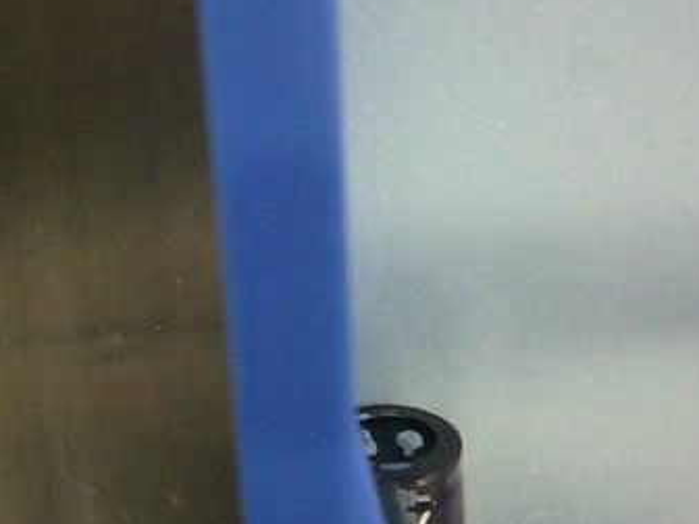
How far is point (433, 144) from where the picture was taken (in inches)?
9.23

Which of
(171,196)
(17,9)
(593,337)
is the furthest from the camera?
(593,337)

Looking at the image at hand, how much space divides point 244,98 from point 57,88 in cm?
15.1

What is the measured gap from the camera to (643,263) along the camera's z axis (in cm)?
25.6

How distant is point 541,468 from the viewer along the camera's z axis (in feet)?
0.881

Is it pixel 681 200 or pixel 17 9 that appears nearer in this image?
pixel 17 9

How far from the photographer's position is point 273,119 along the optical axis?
3.34 inches

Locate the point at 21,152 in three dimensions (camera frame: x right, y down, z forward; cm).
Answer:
(-7.8, -2.6, 22.3)

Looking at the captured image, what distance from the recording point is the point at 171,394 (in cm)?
24.9

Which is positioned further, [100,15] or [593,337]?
[593,337]

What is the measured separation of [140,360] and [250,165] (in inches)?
6.63

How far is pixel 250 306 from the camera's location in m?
0.091

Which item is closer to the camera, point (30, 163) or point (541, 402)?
point (30, 163)

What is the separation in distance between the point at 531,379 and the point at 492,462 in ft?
0.083

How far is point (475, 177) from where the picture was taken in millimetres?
239

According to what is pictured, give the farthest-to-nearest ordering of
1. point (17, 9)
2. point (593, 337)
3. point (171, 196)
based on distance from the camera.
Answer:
point (593, 337)
point (171, 196)
point (17, 9)

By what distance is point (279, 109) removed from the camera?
3.33 inches

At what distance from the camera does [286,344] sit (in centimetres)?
9.3

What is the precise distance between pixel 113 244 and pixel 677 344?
14.9cm

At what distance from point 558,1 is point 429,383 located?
0.099 m

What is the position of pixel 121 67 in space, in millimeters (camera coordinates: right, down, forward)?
(-54, -46, 222)

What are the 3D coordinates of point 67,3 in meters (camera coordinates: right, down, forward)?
(-0.065, -0.060, 0.215)

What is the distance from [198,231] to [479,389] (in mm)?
84
